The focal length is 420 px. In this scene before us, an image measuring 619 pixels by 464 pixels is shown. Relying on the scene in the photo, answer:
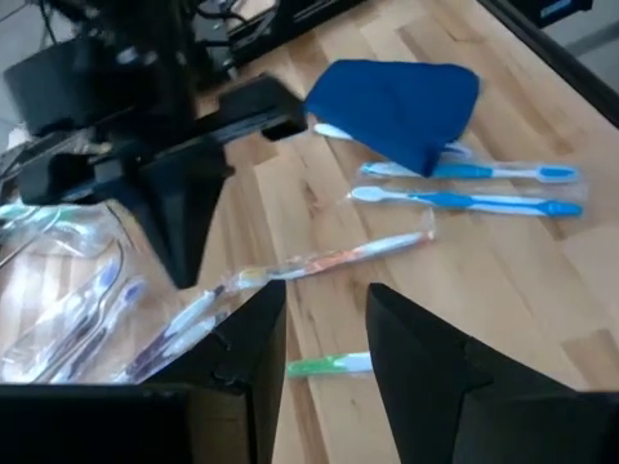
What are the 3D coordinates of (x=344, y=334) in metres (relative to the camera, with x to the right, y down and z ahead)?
(0.029, 0.086, 0.352)

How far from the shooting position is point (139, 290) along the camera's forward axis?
1.471 ft

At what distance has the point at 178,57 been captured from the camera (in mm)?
250

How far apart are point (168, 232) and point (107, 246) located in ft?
1.024

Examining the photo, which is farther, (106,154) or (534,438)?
(106,154)

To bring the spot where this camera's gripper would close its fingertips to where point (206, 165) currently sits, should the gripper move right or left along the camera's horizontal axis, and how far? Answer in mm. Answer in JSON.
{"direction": "left", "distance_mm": 67}

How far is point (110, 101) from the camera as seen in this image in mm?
196

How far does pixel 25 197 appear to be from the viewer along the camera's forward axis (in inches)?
10.09

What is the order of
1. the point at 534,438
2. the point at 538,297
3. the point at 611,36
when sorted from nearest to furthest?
the point at 534,438, the point at 538,297, the point at 611,36

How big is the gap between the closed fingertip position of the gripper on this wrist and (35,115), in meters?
0.176

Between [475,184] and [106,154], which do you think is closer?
[106,154]

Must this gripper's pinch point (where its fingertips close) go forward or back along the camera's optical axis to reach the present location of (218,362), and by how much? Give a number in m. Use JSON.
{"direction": "back", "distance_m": 0.045}

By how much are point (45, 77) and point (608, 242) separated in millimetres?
378

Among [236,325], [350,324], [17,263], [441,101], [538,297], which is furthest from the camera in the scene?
[17,263]

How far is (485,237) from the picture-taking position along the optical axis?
1.160ft

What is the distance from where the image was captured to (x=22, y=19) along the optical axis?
3746 mm

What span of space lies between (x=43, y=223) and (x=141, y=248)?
0.564ft

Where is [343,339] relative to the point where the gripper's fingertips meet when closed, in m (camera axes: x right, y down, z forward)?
(0.023, 0.070, 0.240)

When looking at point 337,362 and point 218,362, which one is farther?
point 337,362

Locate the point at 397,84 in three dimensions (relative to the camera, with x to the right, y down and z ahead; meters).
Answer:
(0.098, -0.166, 0.474)

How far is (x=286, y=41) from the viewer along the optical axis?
0.600 metres

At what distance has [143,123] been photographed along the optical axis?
234mm

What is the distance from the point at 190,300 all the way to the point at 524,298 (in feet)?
0.997

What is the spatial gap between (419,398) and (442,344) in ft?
0.035

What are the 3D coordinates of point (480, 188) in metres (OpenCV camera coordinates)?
(0.149, -0.038, 0.372)

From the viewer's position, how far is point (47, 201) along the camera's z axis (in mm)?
262

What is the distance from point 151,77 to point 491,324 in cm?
28.5
